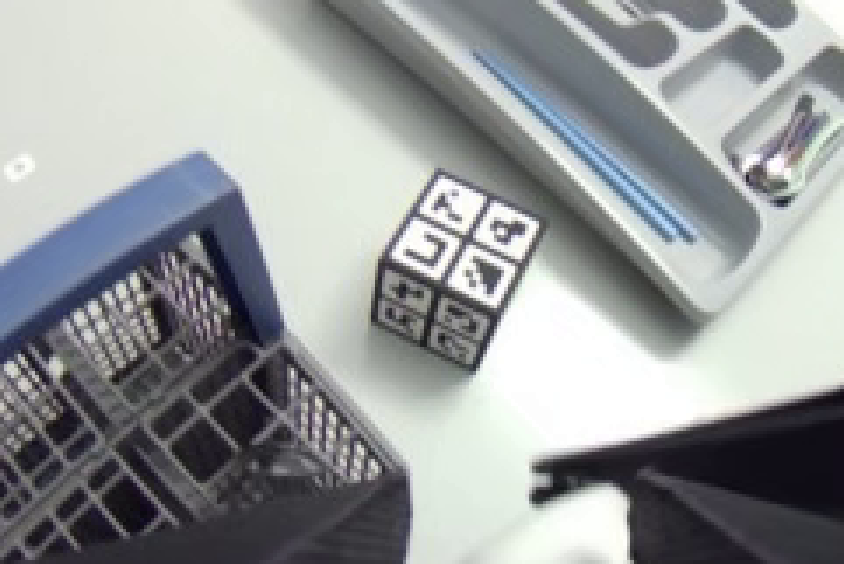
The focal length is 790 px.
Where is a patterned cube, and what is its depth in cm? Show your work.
Pixel: (457, 260)
Endpoints: (416, 340), (490, 192)
Size in the image = √((490 − 416)² + (340 − 192)²) = 165 px
True size ≈ 7.8 cm
Depth = focal length × true size / size in the image = 790 × 7.8 / 165 = 37.3 cm
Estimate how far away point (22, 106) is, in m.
0.406
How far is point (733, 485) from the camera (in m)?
0.132
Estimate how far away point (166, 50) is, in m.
0.450
